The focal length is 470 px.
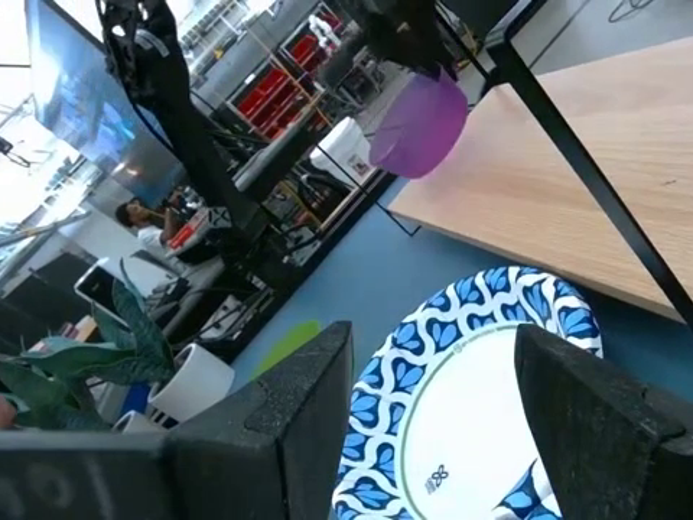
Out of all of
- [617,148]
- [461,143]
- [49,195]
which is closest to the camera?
[617,148]

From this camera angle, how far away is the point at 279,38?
4.30 m

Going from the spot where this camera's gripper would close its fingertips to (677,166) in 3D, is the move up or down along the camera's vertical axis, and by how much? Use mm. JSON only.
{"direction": "up", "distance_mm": 71}

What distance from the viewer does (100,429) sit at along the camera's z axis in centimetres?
67.7

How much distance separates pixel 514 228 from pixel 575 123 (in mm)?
109

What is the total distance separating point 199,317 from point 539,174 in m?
0.92

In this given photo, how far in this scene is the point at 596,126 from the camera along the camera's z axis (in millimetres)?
324

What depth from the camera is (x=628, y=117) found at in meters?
0.30

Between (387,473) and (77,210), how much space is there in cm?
440.2

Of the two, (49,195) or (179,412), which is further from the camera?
(49,195)

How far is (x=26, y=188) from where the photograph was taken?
12.880ft

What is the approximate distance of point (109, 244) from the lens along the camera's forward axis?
4.10 metres

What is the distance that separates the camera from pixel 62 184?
4015 mm

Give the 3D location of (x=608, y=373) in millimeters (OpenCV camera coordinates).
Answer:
(43, 19, 72)

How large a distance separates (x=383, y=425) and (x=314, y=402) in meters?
0.27

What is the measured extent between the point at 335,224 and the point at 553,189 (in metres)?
0.52

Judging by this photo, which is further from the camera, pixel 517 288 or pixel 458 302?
pixel 458 302

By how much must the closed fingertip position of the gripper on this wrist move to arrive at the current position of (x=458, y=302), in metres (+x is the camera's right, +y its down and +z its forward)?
(0.059, 0.011, 0.217)

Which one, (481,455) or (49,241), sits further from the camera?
(49,241)

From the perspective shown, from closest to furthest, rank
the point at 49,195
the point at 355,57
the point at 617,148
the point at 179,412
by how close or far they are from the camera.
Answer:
1. the point at 617,148
2. the point at 355,57
3. the point at 179,412
4. the point at 49,195

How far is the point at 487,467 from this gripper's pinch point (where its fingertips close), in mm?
187

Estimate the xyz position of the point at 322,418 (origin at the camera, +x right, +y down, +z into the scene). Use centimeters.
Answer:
(-0.4, 2.6, 7.7)

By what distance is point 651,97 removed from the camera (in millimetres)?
295

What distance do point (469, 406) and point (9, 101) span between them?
4.68 m

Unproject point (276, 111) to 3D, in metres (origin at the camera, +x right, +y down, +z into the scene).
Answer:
(-0.654, -1.410, 4.508)

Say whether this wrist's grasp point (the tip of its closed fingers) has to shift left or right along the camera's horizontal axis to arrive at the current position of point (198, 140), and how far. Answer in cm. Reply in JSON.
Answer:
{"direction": "left", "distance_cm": 22.4}

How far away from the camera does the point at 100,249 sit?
408.4 cm
